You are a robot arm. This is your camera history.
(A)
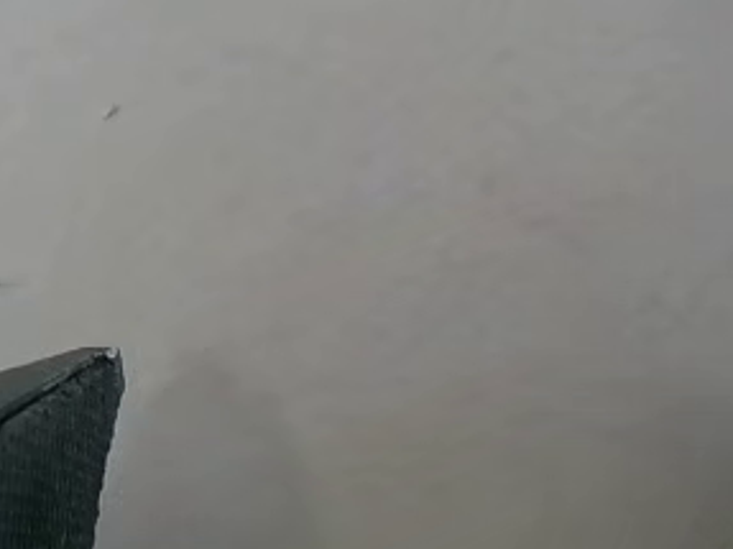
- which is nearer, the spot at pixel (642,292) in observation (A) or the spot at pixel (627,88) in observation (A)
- the spot at pixel (642,292) in observation (A)
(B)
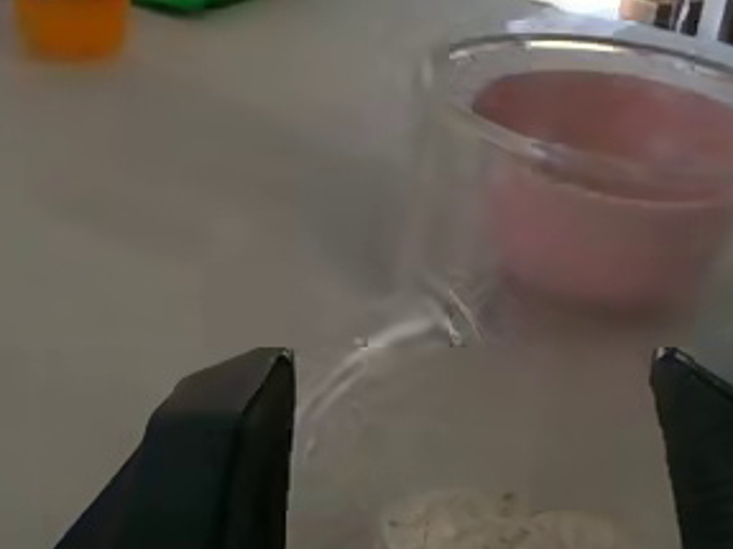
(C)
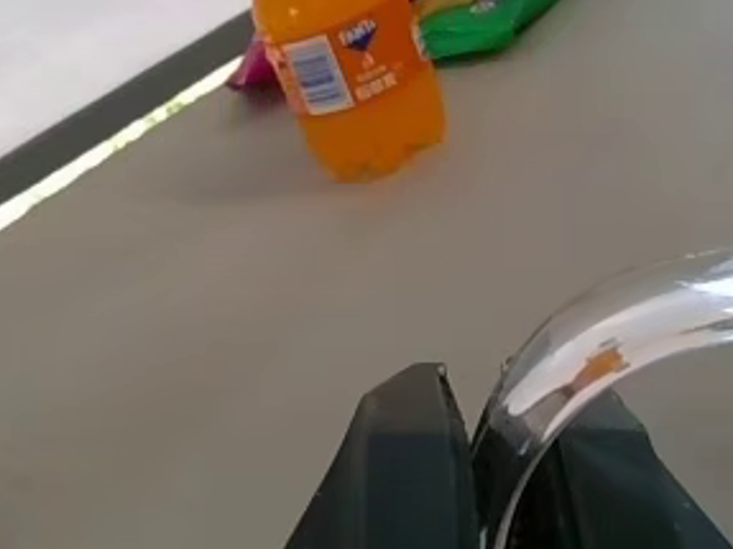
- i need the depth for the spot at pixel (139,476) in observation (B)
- 7.2 cm
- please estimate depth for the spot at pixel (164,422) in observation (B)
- 7.7 cm
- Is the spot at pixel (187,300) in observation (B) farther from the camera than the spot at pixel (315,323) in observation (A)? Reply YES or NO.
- YES
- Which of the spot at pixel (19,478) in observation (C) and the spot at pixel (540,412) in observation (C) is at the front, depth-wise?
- the spot at pixel (540,412) in observation (C)
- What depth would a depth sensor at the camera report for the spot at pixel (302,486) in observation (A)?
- 10.4 cm
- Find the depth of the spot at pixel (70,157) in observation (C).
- 72.4 cm
